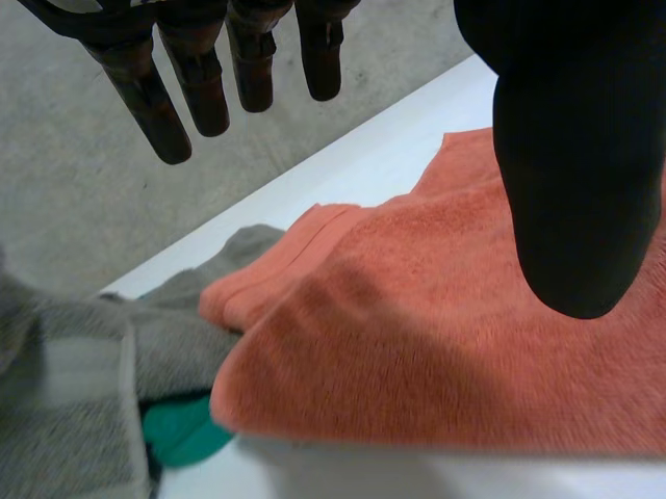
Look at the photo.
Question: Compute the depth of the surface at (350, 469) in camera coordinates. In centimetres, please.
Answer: That's 19.5 centimetres.

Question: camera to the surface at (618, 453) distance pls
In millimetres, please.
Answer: Roughly 148 millimetres.

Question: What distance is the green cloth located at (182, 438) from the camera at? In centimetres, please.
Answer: I'd estimate 23.0 centimetres.

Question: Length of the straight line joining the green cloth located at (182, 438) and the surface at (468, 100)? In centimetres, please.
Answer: Close to 56.8 centimetres.

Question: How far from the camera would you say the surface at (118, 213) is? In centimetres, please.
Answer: It's roughly 62.7 centimetres from the lens.

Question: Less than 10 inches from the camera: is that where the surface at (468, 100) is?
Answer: No

